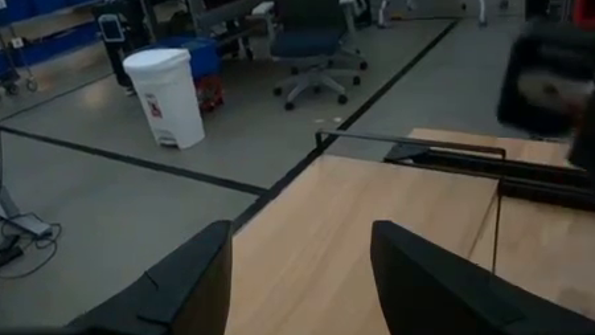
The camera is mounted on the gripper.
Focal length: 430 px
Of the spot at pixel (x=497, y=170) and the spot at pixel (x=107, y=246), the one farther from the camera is the spot at pixel (x=107, y=246).
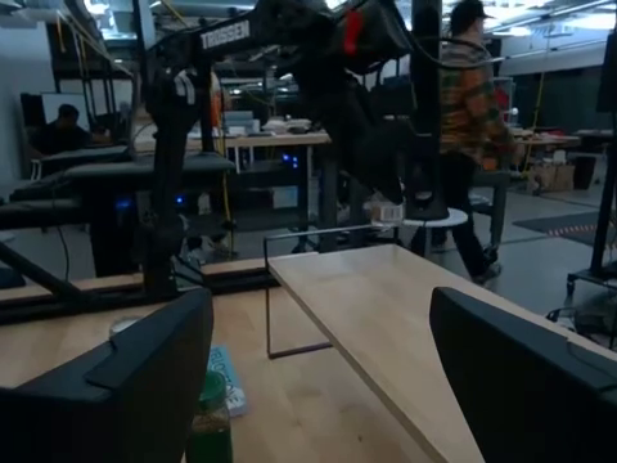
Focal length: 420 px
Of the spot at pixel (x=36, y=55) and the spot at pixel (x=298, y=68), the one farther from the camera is the spot at pixel (x=36, y=55).
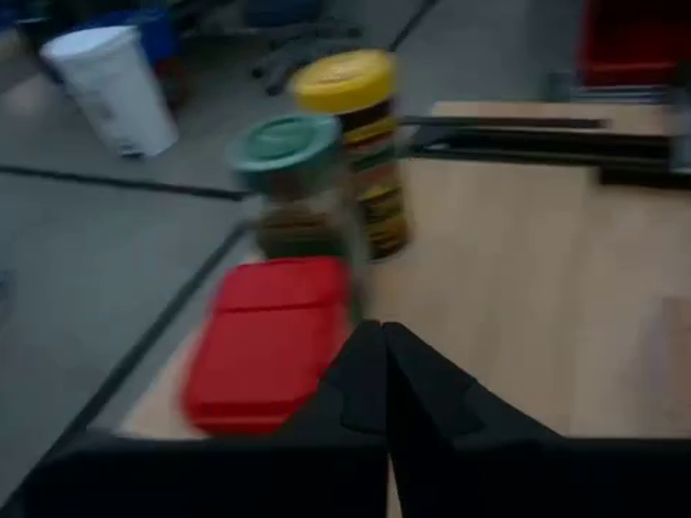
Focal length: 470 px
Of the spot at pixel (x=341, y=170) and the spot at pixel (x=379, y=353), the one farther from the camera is the spot at pixel (x=341, y=170).
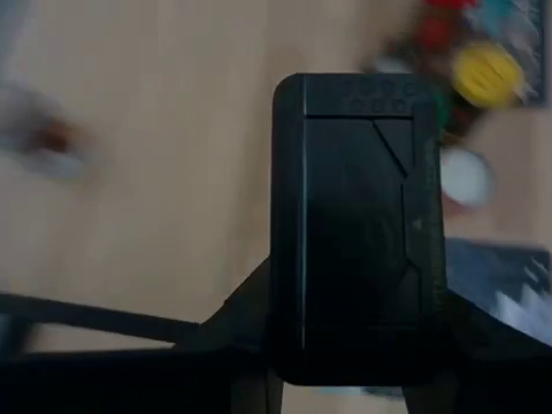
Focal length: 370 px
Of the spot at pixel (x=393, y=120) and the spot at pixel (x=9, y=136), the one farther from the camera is the spot at pixel (x=9, y=136).
